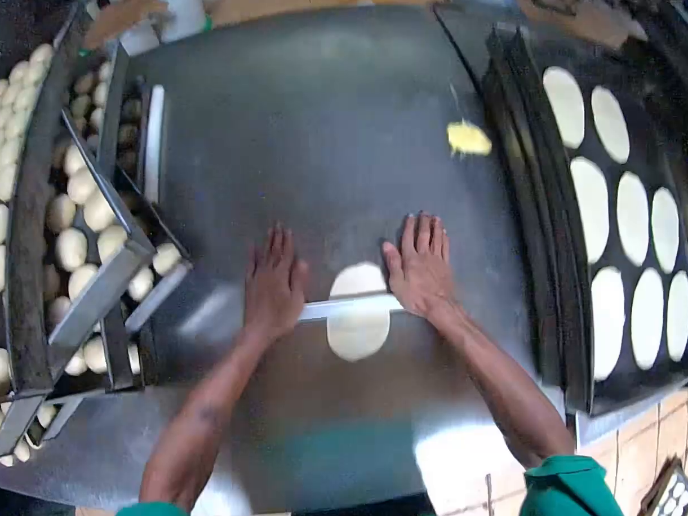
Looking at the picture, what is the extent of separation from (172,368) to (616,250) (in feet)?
2.411

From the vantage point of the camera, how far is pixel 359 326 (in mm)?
477

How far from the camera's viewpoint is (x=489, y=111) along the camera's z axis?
568mm

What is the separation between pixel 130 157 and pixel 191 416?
44.3 cm

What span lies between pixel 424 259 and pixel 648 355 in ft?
1.413

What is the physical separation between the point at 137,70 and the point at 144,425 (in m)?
0.783

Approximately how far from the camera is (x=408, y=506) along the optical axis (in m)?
0.446

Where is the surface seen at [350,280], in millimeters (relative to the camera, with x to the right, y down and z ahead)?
(9, 33, 500)

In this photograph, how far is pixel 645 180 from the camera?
45.4cm

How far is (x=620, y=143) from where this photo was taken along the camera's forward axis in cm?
46.0

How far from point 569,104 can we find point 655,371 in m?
0.485

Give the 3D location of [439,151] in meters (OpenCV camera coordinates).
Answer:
(0.160, -0.184, 0.560)

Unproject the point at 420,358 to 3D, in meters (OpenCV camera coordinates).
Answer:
(0.111, 0.142, 0.474)

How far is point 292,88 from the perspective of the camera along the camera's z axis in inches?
24.04

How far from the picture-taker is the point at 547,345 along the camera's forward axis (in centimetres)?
43.8

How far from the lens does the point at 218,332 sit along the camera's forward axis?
510mm

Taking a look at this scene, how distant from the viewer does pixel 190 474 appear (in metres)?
0.269

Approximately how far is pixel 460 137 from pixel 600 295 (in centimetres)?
35.0
